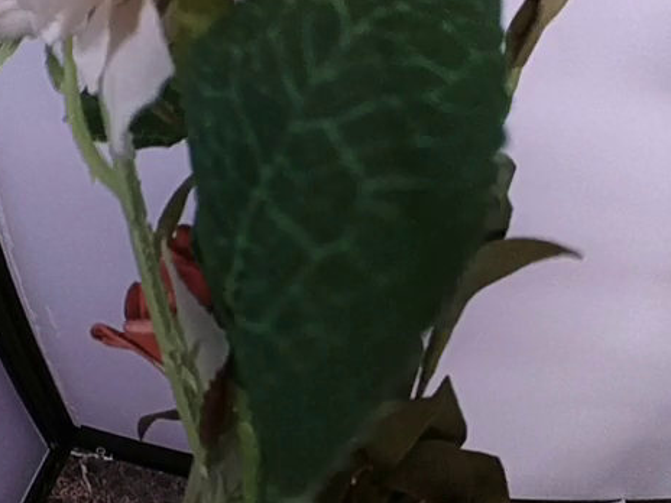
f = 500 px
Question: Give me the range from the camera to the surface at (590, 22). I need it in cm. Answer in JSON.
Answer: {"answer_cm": 20.3}

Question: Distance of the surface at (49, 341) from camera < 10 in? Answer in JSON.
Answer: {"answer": false}

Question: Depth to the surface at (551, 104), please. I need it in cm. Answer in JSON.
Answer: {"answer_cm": 23.1}

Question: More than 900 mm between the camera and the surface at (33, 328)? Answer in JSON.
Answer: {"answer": false}

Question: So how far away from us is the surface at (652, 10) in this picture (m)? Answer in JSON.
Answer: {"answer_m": 0.192}

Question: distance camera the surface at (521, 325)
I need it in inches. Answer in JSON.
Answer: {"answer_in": 12.3}

